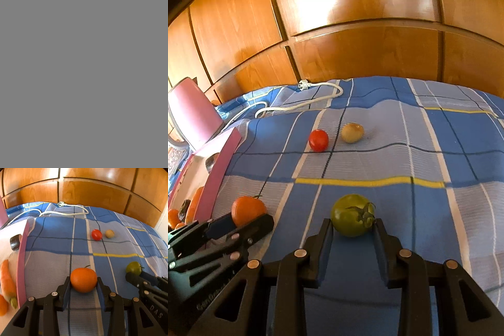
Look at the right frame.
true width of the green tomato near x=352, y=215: 3 centimeters.
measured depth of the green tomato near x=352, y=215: 10 centimeters.
